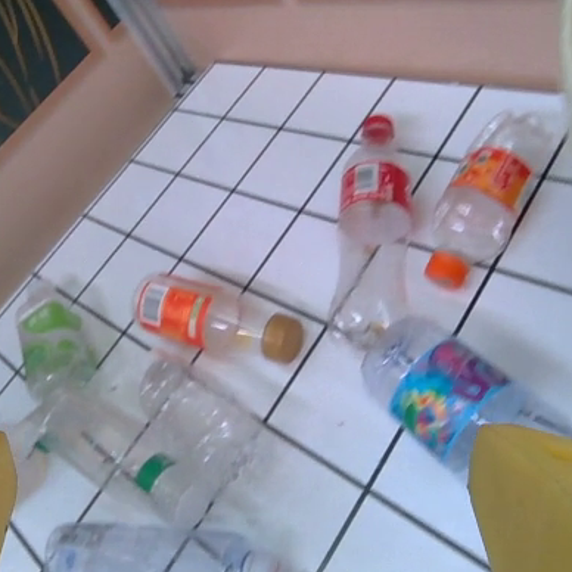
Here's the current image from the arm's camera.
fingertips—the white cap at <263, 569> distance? 32.6 cm
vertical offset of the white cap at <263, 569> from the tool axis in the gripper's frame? 27.8 cm down
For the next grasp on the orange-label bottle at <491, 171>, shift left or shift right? right
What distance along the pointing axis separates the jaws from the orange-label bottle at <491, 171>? 36.5 cm
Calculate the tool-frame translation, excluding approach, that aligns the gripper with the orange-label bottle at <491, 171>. 20.3 cm to the right / 7.9 cm down
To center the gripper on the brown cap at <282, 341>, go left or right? right
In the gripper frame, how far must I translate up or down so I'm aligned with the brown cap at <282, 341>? 20.7 cm down
